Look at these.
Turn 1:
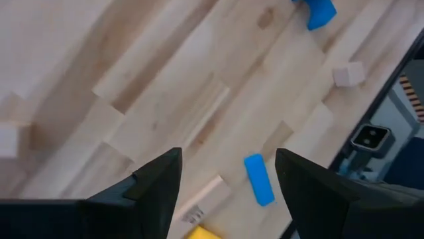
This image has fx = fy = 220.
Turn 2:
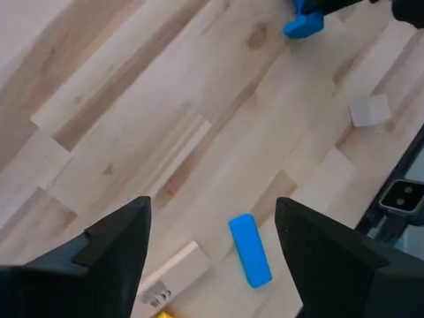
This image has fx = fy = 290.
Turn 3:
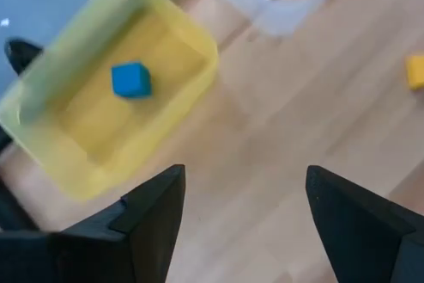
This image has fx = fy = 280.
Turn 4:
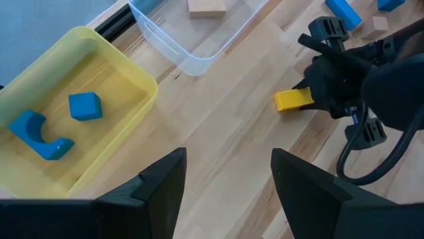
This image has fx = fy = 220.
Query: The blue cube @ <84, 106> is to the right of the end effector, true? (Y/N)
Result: N.
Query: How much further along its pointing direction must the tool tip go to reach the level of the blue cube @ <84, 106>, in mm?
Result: 162 mm.
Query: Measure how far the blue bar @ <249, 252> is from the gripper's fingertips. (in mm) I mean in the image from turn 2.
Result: 216 mm.
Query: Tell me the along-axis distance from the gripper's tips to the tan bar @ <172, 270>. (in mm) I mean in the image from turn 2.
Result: 135 mm.
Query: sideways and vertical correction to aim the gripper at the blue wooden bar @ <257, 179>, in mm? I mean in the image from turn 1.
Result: Right: 55 mm, down: 133 mm.
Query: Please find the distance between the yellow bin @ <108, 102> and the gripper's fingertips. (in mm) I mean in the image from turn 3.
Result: 249 mm.
